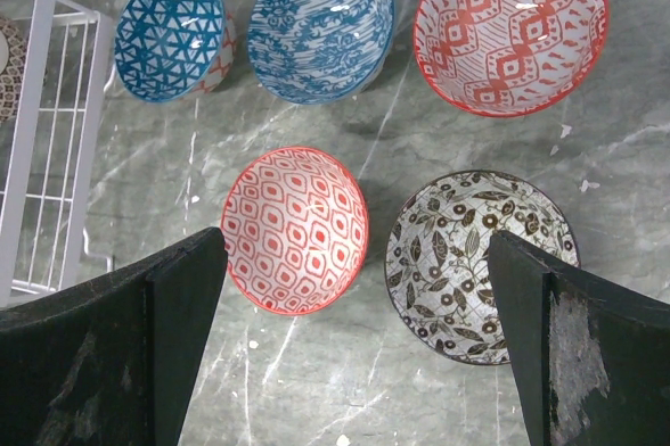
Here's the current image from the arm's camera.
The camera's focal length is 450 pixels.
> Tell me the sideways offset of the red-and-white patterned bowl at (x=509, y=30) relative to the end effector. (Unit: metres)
0.101 metres right
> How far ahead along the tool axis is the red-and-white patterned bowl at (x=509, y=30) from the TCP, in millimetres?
210 millimetres
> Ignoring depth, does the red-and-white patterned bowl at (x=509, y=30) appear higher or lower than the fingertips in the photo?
higher
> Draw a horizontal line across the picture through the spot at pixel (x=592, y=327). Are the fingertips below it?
no
